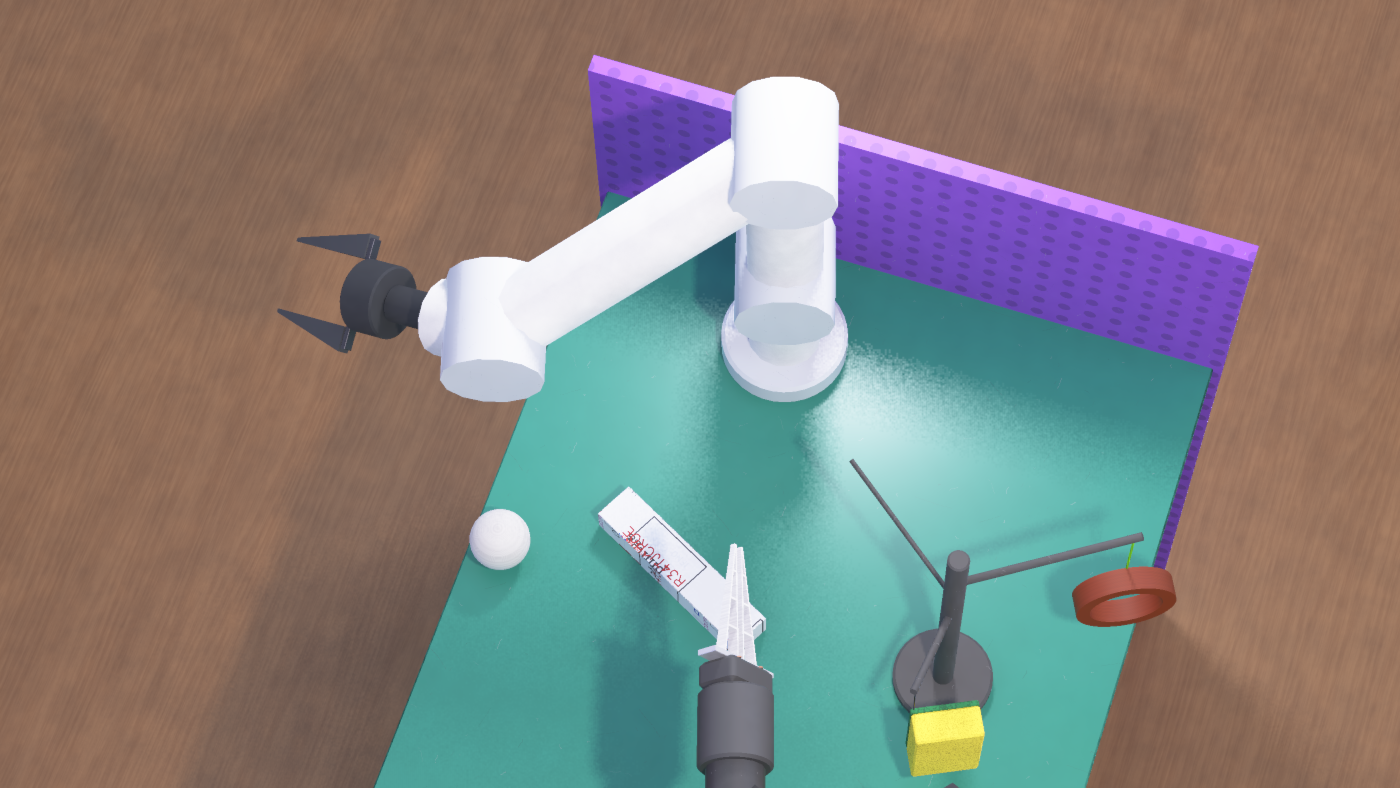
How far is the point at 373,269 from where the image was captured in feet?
12.02

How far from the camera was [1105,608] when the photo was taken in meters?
3.56

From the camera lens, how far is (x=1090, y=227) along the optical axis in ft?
12.05

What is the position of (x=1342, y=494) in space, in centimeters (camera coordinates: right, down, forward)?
(87.1, 13.6, 465.9)

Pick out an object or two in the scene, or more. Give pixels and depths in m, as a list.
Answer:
- ball [499, 539]: 3.734 m

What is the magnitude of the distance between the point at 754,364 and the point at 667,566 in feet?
0.85

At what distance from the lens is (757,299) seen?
366.7 cm

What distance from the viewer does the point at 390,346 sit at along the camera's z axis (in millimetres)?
4775

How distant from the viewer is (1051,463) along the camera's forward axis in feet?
12.56

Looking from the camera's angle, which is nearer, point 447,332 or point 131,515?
point 447,332

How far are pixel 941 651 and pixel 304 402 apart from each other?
1.40 meters

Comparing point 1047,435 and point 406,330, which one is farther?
point 406,330

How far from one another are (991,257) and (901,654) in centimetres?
45.4

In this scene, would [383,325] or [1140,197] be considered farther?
[1140,197]

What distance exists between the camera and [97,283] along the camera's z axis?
482.4 cm

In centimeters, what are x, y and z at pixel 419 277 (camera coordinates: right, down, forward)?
(-39.3, -16.3, 481.9)

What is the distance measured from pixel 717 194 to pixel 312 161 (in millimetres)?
1550

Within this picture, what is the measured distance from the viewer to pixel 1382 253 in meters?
4.81
